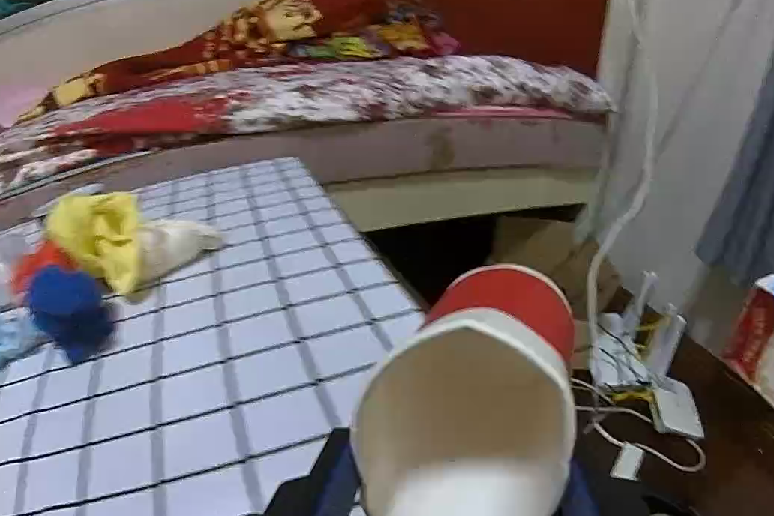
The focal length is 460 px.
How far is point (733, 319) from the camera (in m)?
0.841
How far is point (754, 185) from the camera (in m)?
0.600
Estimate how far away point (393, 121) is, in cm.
69.9
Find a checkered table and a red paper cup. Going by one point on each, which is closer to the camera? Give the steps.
Checkered table: at (130, 408), depth ≈ 20.5 cm
Red paper cup: at (468, 430), depth ≈ 11.6 cm
Compare the depths: 11.6 < 20.5
Closer to the camera: red paper cup
